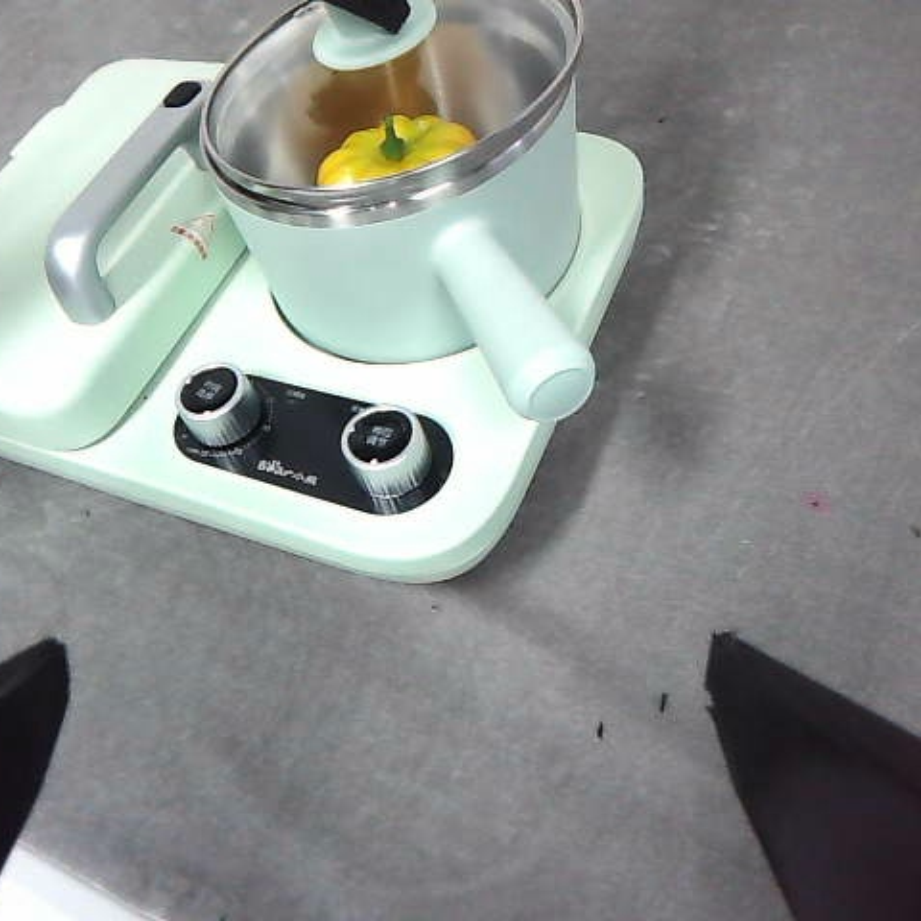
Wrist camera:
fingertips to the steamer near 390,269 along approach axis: 9.4 inches
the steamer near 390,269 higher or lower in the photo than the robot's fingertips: higher
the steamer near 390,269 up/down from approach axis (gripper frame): 0.7 inches up
